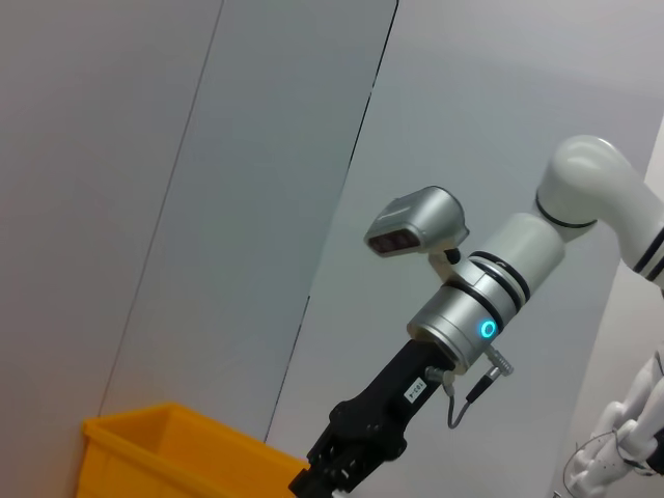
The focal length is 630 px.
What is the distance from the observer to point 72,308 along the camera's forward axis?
52.3cm

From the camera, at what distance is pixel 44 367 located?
0.512 m

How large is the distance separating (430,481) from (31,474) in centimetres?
55.4

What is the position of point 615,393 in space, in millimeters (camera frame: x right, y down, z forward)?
(1157, 564, 2539)

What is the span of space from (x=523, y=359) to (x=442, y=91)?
0.403 meters

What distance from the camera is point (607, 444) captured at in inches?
80.33

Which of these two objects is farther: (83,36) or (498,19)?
(498,19)

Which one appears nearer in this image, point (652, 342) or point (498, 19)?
point (498, 19)

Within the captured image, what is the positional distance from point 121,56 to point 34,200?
133mm

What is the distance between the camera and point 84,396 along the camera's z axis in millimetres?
566

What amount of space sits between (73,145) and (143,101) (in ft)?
0.268

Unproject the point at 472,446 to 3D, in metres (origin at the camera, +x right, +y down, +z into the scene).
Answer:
(0.205, 0.271, 0.884)

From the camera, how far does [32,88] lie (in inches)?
17.07

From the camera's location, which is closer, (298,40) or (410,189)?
(298,40)

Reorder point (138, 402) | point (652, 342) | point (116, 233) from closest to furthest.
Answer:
point (116, 233)
point (138, 402)
point (652, 342)

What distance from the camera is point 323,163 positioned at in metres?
0.889

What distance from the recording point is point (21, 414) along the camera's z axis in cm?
50.3

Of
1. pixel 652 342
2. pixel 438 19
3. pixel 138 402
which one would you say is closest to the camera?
pixel 138 402

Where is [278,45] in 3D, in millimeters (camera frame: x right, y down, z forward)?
(-51, -230, 703)

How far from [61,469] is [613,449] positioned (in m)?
1.875

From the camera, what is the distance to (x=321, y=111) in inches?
33.04

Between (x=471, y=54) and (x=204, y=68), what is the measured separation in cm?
48.1

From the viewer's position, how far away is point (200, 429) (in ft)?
2.221
